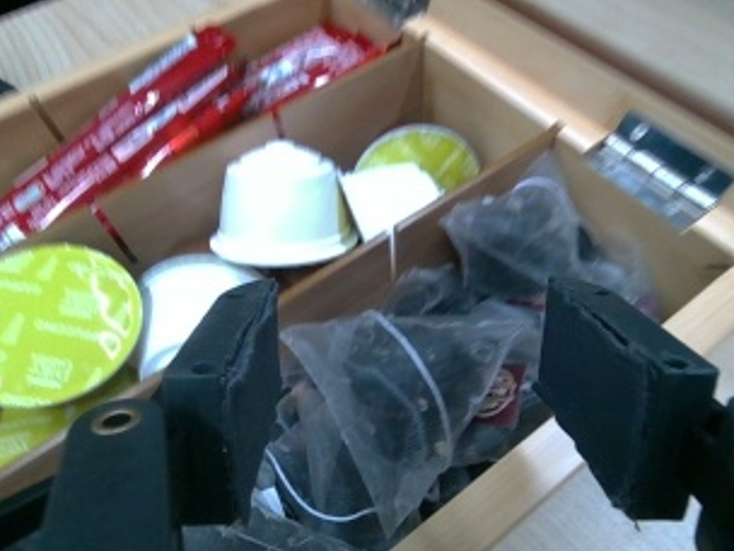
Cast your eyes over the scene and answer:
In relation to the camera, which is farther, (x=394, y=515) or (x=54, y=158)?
(x=54, y=158)

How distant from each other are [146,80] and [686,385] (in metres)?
0.215

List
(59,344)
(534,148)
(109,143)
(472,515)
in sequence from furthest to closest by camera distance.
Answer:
1. (109,143)
2. (534,148)
3. (59,344)
4. (472,515)

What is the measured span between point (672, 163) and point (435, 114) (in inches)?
3.79

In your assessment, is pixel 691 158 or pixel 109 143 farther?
pixel 109 143

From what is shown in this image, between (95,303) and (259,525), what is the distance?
0.083m

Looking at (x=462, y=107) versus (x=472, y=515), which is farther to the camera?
(x=462, y=107)

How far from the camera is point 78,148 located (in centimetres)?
20.6

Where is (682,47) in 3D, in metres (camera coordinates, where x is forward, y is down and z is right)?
(0.311, -0.136, 0.187)

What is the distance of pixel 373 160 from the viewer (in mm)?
199

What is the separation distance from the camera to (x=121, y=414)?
6.6 cm

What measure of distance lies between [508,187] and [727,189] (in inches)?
2.43

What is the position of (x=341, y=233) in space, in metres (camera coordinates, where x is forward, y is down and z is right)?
(0.181, -0.015, -0.009)

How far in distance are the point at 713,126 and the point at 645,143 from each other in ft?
0.060

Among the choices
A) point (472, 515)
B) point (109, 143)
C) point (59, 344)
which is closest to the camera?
point (472, 515)

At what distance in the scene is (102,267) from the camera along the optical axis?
16.5 centimetres

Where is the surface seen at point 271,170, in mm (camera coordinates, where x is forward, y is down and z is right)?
(172, -34, -31)

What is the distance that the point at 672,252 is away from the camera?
0.158m

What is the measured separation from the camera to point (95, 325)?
0.506 feet

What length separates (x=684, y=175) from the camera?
15.8cm

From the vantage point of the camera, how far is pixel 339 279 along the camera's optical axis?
0.503 ft

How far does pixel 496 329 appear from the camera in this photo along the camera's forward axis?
0.488ft
